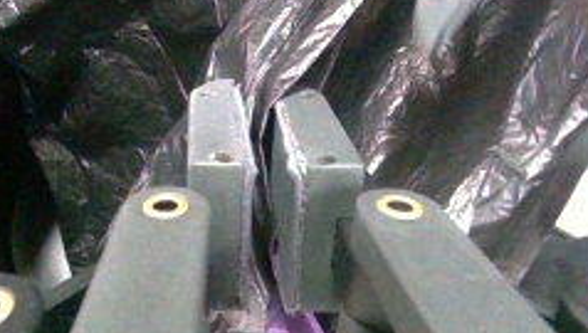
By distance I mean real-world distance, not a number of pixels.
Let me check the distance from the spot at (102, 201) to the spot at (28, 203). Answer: 50 mm
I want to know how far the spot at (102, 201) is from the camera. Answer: 300 mm
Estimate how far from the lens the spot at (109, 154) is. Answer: 294 mm
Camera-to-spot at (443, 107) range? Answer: 148 mm
